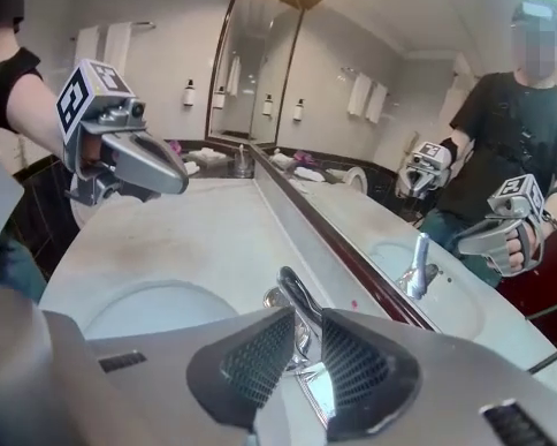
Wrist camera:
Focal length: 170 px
Of the spot at pixel (x=391, y=302) and the spot at pixel (x=420, y=119), the more remote from the camera is the spot at pixel (x=420, y=119).
Of the spot at pixel (x=248, y=303) and the spot at pixel (x=447, y=98), the more remote from the camera is the spot at pixel (x=447, y=98).
Of the spot at pixel (x=216, y=286) and the spot at pixel (x=444, y=83), the more remote from the camera is the spot at pixel (x=444, y=83).
As far as I can tell, the spot at pixel (x=253, y=169) is 85.6 cm from the camera.
The spot at pixel (x=420, y=119) and the spot at pixel (x=253, y=169) are 155.8 cm apart.
